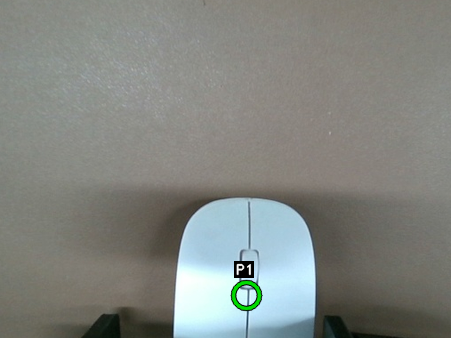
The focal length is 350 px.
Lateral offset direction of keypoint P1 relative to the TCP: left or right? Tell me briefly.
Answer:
For keypoint P1, it's right.
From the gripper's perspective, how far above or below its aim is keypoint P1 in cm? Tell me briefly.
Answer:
2.4 centimetres up in the wrist view.
